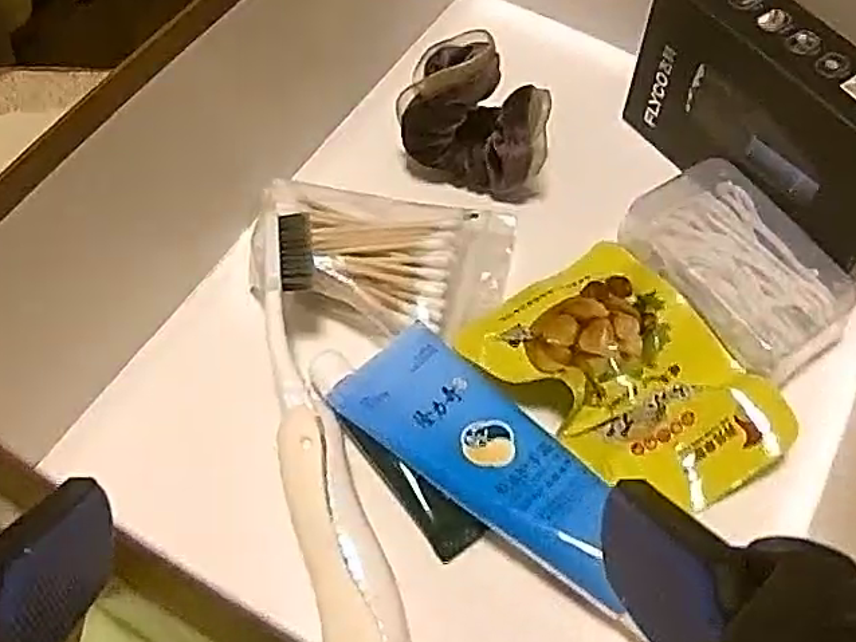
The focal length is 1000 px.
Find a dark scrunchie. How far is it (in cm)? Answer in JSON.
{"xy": [476, 114], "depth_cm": 38.9}
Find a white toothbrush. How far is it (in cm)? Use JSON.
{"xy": [336, 538], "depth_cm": 31.2}
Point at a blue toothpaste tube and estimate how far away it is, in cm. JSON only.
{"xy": [476, 457], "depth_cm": 31.0}
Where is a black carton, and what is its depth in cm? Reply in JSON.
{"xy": [785, 107], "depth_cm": 34.4}
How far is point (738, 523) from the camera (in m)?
0.311
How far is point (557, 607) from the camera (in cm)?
29.7
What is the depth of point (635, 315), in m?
0.351
